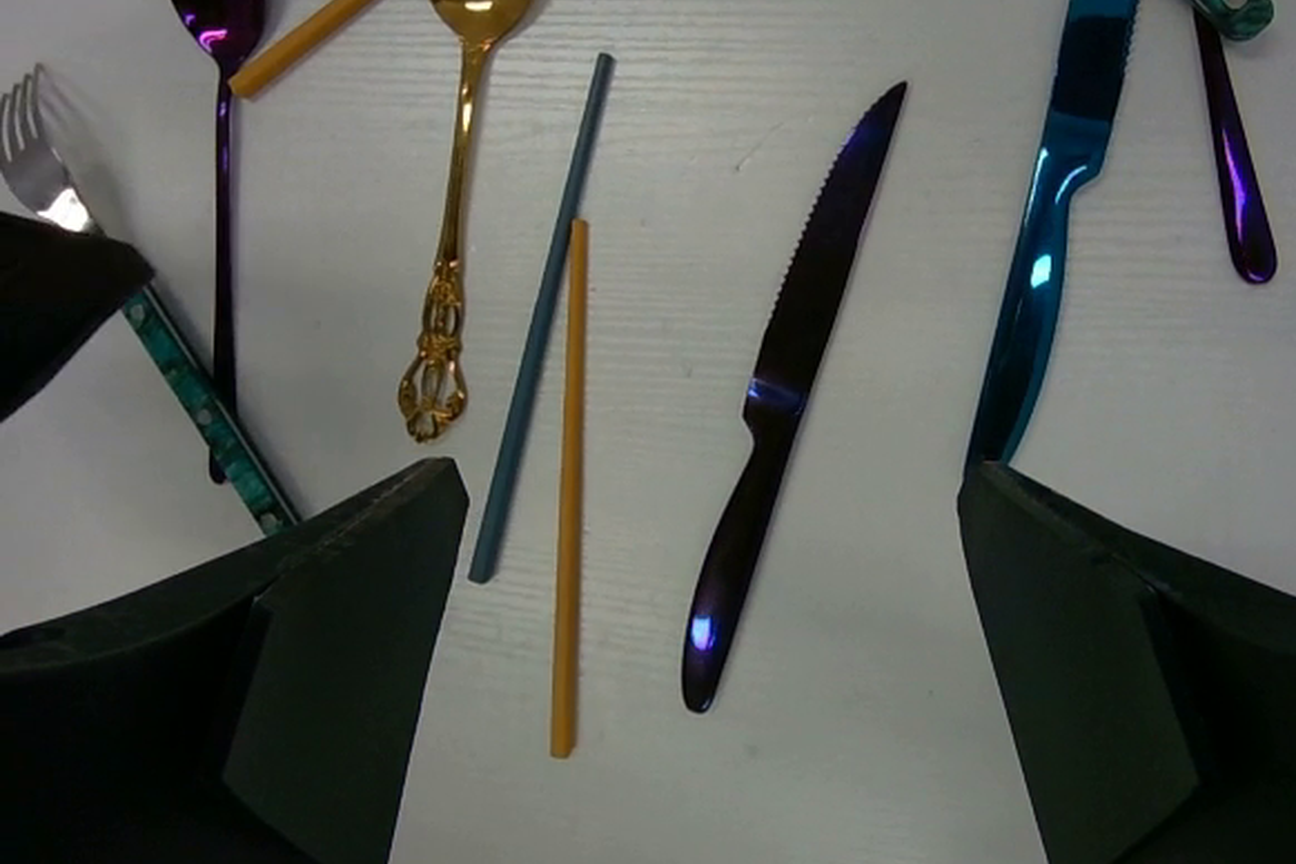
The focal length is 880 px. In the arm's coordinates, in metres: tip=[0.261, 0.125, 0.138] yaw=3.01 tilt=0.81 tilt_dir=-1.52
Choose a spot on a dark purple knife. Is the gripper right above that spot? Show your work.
Dark purple knife: pixel (798, 350)
Spot straight below the gripper: (794, 396)
Gap right in the picture ≈ 0.002 m
Gap up in the picture ≈ 0.014 m
Picture right, in the arm's axes = (cos(yaw), sin(yaw)) = (cos(3.01), sin(3.01)) = (-0.991, 0.131)
Picture up, in the arm's axes = (-sin(yaw), cos(yaw)) = (-0.131, -0.991)
Move = gap right * picture right + gap up * picture up = 0.002 * (-0.991, 0.131) + 0.014 * (-0.131, -0.991) = (-0.004, -0.014) m
Target = tip + move = (0.261, 0.125) + (-0.004, -0.014) = (0.257, 0.111) m
Distance to move = sqrt((-0.004)^2 + (-0.014)^2) = 0.015 m
Lined up (within 0.02 m)? 0.015 < 0.02, so yes
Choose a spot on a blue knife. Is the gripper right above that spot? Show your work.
Blue knife: pixel (1061, 205)
Spot straight below the gripper: (794, 396)
Gap right in the picture ≈ 0.081 m
Gap up in the picture ≈ 0.058 m
Picture right, in the arm's axes = (cos(yaw), sin(yaw)) = (cos(3.01), sin(3.01)) = (-0.991, 0.131)
Picture up, in the arm's axes = (-sin(yaw), cos(yaw)) = (-0.131, -0.991)
Move = gap right * picture right + gap up * picture up = 0.081 * (-0.991, 0.131) + 0.058 * (-0.131, -0.991) = (-0.088, -0.047) m
Target = tip + move = (0.261, 0.125) + (-0.088, -0.047) = (0.173, 0.078) m
Distance to move = sqrt((-0.088)^2 + (-0.047)^2) = 0.100 m
Lined up (within 0.02 m)? 0.100 >= 0.02, so no
